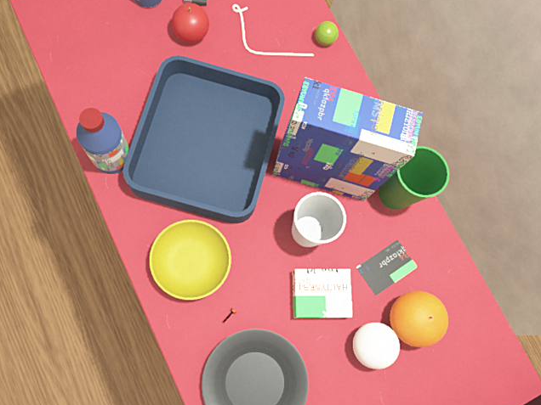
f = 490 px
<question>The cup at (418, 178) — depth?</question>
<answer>~78.6 centimeters</answer>
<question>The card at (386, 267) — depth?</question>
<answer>~78.2 centimeters</answer>
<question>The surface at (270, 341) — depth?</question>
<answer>~71.8 centimeters</answer>
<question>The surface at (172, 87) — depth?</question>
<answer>~82.0 centimeters</answer>
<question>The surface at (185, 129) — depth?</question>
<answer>~80.3 centimeters</answer>
